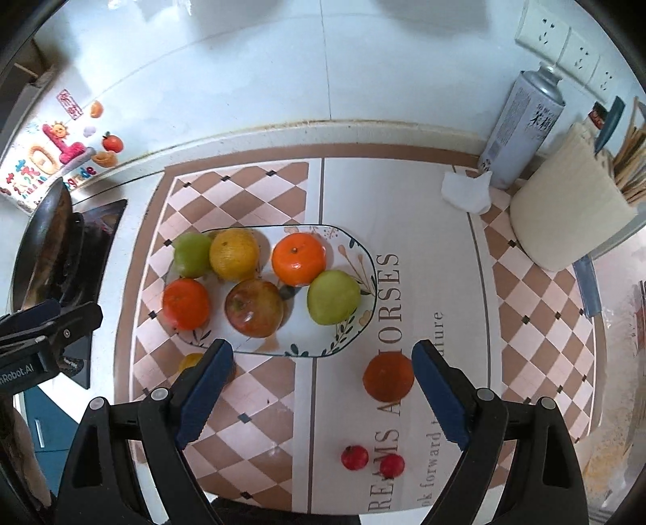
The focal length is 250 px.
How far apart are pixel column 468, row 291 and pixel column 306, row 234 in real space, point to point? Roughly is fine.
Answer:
Approx. 220 millimetres.
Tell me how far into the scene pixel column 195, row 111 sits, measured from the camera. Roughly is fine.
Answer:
Approx. 307 millimetres.
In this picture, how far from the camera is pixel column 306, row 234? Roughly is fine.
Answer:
Approx. 274 millimetres.
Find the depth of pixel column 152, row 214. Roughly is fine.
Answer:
Approx. 373 millimetres.
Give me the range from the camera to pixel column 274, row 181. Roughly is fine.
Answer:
Approx. 366 millimetres.
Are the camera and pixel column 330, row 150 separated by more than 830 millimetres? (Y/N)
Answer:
N.
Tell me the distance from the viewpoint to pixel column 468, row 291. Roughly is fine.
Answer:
Approx. 285 millimetres.
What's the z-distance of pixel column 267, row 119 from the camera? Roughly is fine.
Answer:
Approx. 344 millimetres.
